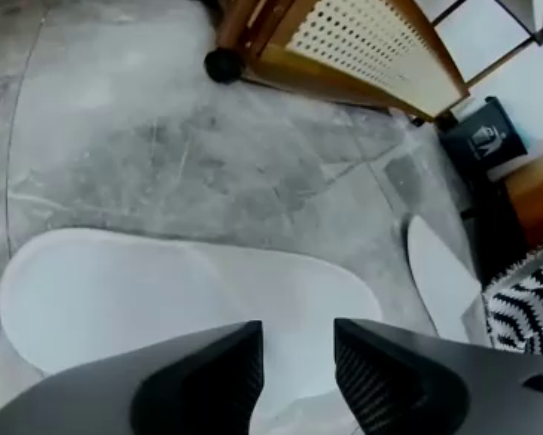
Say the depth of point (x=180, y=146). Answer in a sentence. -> In camera coordinates, point (x=180, y=146) has a depth of 17.5 cm.
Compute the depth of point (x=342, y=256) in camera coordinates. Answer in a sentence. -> Measured from the camera, point (x=342, y=256) is 21.8 cm away.
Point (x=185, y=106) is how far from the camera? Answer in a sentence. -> The image puts point (x=185, y=106) at a depth of 19.1 cm.
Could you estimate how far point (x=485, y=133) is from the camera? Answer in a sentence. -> Point (x=485, y=133) lies at roughly 59.9 cm from the camera.
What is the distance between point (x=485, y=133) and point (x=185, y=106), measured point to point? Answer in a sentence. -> The 3D distance between point (x=485, y=133) and point (x=185, y=106) comes to 99.8 cm.
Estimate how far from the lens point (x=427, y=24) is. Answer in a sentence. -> The distance between the lens and point (x=427, y=24) is 19.2 cm.
